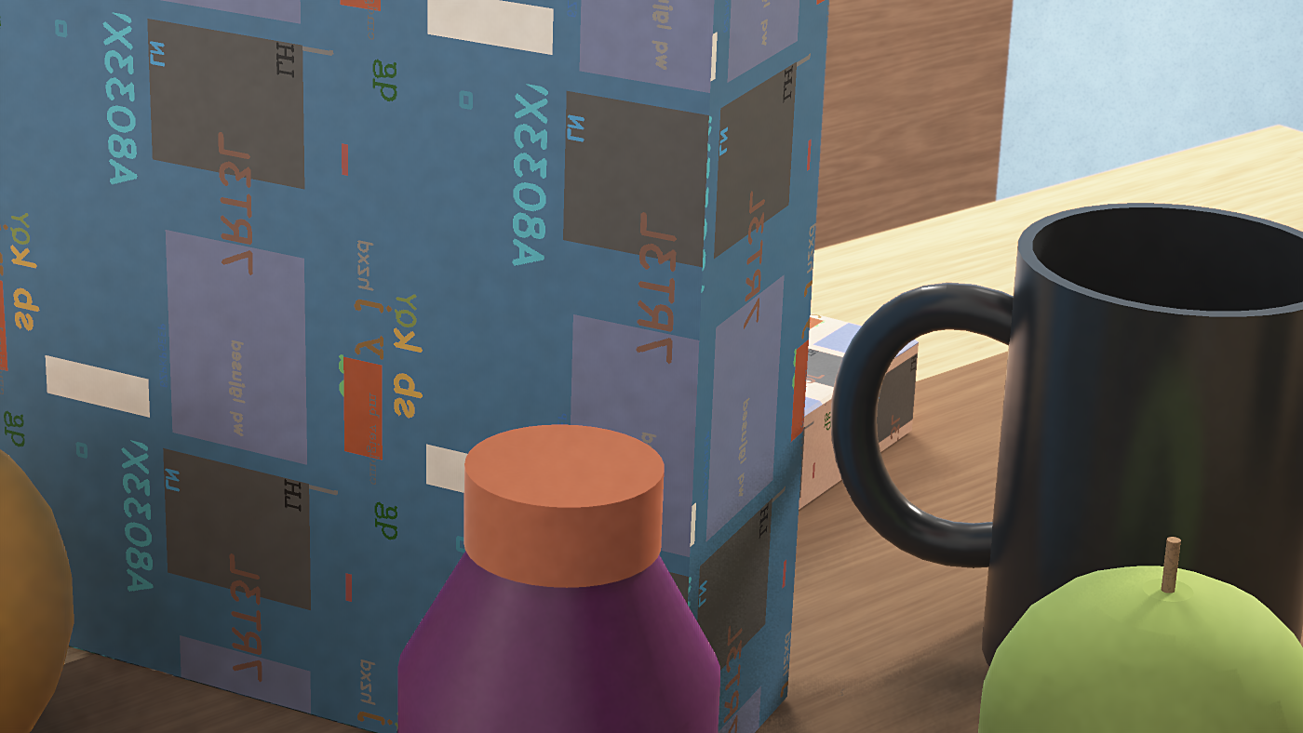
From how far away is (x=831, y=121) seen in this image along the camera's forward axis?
332.4 cm

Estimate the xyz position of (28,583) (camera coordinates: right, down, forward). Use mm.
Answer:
(-115, 40, 505)

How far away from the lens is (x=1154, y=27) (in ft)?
12.332

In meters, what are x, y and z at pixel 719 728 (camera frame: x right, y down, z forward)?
(0.014, 0.072, 0.543)

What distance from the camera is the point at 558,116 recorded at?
491 millimetres

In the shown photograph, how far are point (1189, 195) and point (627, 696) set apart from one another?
53.5 cm

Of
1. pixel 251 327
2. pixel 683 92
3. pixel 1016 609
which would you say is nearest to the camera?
pixel 683 92

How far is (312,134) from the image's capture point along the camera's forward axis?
1.690 ft

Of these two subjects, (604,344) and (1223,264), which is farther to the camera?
(1223,264)

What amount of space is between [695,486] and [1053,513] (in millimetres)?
94

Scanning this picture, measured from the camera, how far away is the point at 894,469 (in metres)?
0.688

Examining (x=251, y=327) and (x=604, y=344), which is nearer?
(x=604, y=344)

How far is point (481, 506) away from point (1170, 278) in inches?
9.53

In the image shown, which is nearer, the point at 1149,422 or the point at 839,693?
the point at 1149,422

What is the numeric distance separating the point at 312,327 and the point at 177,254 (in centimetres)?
3.2

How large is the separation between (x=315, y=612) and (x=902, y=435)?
0.203m

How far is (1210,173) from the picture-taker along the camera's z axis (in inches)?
36.25

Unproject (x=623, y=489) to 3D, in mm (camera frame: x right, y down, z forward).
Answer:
(-4, 18, 404)

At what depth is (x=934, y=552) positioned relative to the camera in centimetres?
59.5

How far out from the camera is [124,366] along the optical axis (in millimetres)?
554

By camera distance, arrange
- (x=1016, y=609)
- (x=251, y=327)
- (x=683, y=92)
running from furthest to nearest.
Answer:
(x=1016, y=609) → (x=251, y=327) → (x=683, y=92)

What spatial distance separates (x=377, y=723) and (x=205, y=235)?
0.105 m

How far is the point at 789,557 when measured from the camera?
561 millimetres
